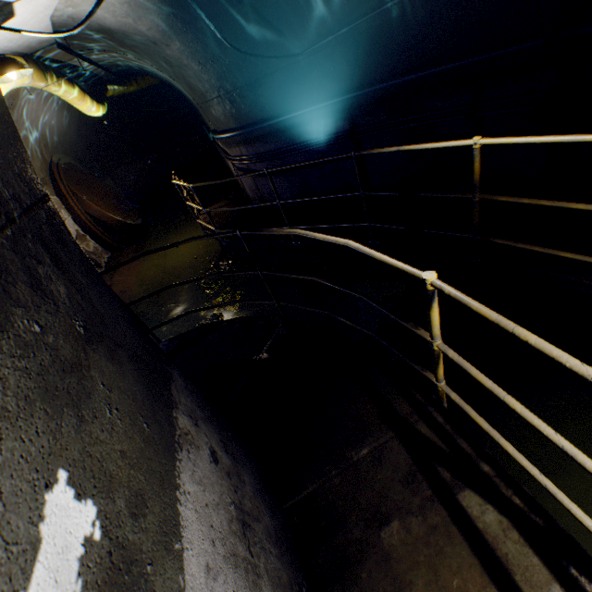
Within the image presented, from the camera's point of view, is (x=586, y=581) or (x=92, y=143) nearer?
(x=586, y=581)

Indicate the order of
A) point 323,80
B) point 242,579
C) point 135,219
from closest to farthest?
1. point 242,579
2. point 323,80
3. point 135,219

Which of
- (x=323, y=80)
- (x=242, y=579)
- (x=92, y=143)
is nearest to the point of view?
(x=242, y=579)

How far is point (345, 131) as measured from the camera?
4707mm

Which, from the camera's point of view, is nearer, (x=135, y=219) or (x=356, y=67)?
(x=356, y=67)

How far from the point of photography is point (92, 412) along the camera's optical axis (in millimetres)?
794

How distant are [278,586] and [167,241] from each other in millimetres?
10653

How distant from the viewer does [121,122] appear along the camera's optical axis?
13023 mm

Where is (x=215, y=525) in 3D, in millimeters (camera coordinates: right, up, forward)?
(-310, -881, 1135)

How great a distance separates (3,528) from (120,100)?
16.2 meters

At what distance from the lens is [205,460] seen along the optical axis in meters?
1.35

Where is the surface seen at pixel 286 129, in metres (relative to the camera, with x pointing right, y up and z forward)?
(-0.17, 2.89, 5.15)

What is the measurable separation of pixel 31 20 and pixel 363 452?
6.12 meters

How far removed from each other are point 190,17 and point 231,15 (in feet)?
1.96

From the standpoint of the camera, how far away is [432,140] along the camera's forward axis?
13.8 feet

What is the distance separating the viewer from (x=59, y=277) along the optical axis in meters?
0.92

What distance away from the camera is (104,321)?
109 cm

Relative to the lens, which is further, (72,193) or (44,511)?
(72,193)

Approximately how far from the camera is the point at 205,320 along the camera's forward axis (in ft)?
18.7

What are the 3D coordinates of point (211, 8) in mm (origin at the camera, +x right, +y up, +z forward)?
(-1112, 3773, 3889)

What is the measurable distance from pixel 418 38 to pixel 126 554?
4963mm

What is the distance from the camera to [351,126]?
15.3 feet

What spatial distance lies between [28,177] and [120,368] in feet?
2.36
